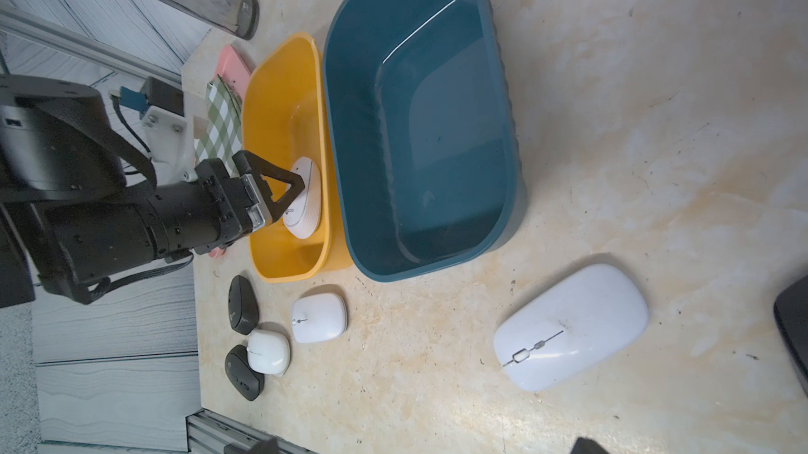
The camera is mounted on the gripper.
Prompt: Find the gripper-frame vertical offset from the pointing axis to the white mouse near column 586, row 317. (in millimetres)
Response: 34 mm down

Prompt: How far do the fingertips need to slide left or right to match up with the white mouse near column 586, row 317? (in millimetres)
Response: 108 mm to the right

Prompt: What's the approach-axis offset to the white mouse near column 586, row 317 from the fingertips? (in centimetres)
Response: around 11.4 cm

